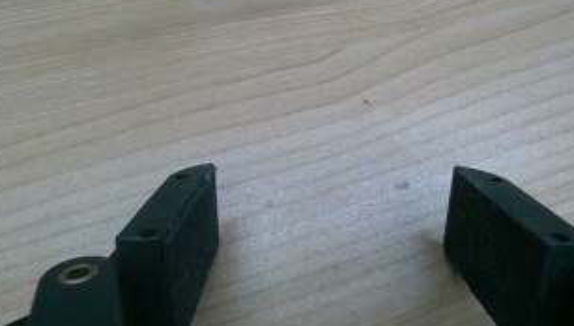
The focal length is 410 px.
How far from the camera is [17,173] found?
12.4 centimetres

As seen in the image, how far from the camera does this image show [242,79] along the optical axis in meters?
0.141

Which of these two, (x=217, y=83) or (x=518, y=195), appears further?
(x=217, y=83)

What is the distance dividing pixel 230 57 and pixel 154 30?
0.033 metres

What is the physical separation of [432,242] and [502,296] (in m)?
0.037

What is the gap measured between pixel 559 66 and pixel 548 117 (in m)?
0.025

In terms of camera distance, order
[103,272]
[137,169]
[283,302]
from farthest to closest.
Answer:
[137,169] > [283,302] > [103,272]

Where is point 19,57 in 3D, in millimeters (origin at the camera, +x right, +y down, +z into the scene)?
(-97, -38, 148)

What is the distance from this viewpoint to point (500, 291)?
0.244 feet

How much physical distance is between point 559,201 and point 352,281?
66mm

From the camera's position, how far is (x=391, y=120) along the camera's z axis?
0.131 metres

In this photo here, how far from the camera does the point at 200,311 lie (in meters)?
0.103

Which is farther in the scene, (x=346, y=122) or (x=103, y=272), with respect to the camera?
(x=346, y=122)

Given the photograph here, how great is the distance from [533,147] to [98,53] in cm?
15.2

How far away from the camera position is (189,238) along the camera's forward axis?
75mm

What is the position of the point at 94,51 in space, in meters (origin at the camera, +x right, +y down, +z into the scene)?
(-0.070, -0.040, 0.149)

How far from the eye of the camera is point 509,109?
0.436ft

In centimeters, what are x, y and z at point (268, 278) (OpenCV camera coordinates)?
(-0.5, 3.0, 10.7)

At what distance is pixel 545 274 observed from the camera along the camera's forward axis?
0.064 meters

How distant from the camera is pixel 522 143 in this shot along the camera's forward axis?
12.6 centimetres

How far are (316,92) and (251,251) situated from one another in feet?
0.193

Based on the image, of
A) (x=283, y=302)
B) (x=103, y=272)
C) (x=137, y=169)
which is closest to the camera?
(x=103, y=272)

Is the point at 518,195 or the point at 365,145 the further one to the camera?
the point at 365,145
